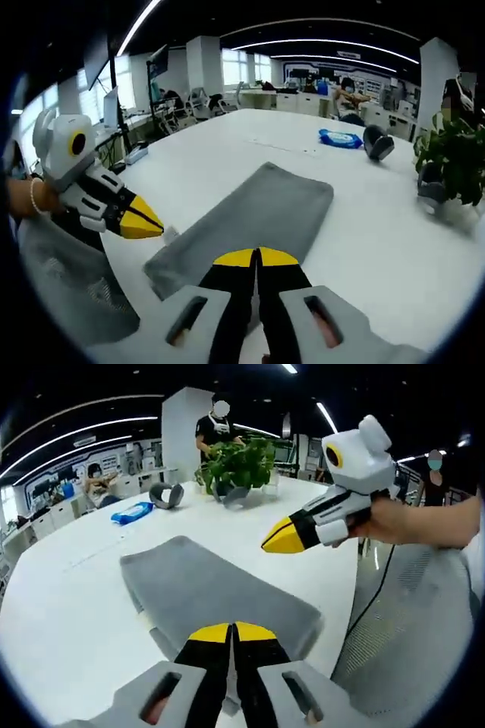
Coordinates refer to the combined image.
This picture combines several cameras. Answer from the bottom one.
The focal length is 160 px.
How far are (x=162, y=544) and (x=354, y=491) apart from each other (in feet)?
1.339

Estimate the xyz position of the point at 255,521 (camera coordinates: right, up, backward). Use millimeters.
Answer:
(43, 81, -534)

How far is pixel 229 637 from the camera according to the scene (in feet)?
0.278

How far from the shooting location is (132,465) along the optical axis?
2485 mm

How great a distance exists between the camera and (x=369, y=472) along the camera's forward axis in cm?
10.7

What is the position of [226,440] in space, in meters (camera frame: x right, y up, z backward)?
(-0.162, 1.097, -1.454)

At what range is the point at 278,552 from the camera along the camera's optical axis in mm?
182

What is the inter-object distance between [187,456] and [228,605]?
10.420 ft

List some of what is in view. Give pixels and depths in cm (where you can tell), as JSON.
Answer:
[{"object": "folded towel", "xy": [217, 596], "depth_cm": 25.9}, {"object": "table", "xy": [66, 607]}]

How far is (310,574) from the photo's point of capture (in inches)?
12.41

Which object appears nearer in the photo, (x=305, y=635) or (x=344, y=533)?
(x=344, y=533)

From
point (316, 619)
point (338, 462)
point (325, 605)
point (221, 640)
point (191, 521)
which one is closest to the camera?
point (221, 640)

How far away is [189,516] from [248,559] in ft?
1.023

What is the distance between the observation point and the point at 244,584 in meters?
0.287

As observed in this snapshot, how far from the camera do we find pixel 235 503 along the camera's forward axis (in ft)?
2.059

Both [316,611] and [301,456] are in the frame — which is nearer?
[316,611]

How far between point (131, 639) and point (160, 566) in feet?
0.565

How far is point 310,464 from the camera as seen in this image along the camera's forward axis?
6087 mm
